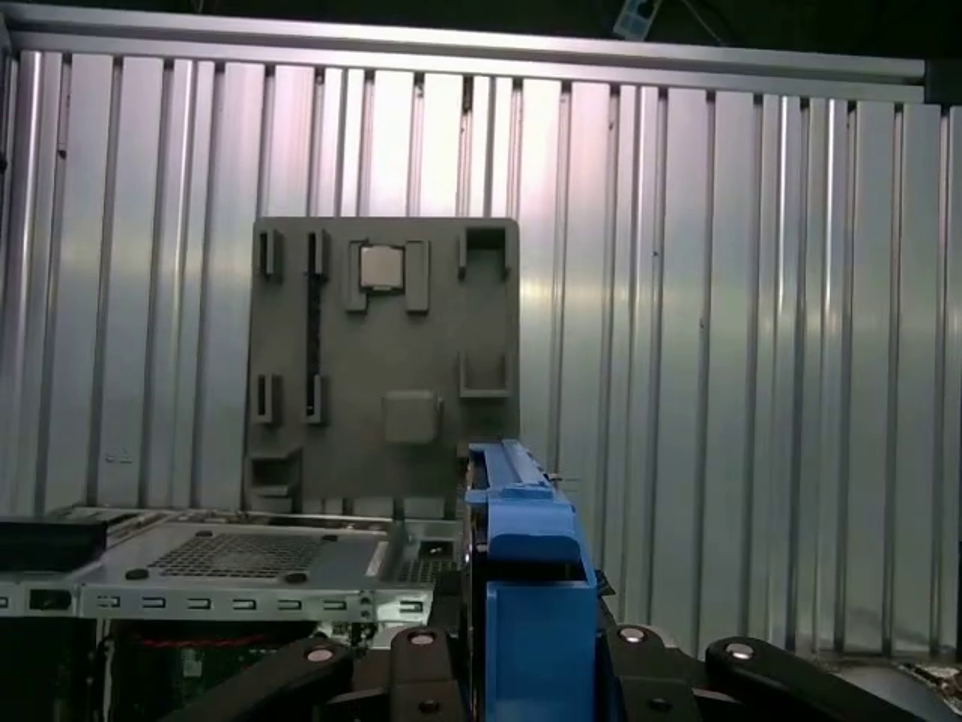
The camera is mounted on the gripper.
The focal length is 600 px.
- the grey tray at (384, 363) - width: 21 centimeters
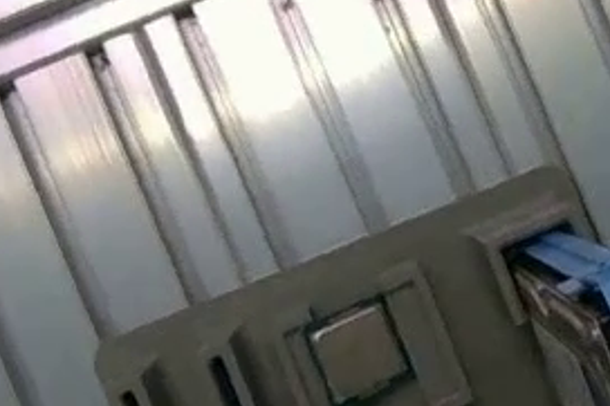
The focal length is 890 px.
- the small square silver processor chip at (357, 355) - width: 3 centimeters
